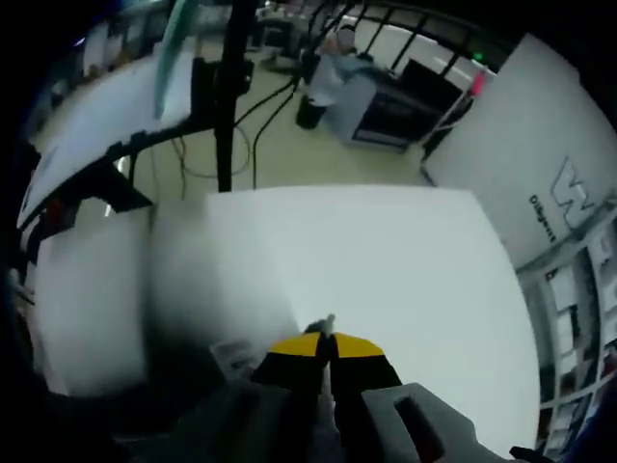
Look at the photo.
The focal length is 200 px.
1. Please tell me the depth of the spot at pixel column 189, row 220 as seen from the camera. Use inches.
8.4 inches
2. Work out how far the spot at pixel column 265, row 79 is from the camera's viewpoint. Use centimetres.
233.9 centimetres
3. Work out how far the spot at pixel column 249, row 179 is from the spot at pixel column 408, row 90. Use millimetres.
1743 millimetres
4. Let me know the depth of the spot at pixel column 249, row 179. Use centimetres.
132.0 centimetres
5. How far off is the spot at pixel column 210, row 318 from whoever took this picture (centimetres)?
17.0 centimetres
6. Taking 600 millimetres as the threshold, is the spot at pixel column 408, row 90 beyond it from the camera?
Yes
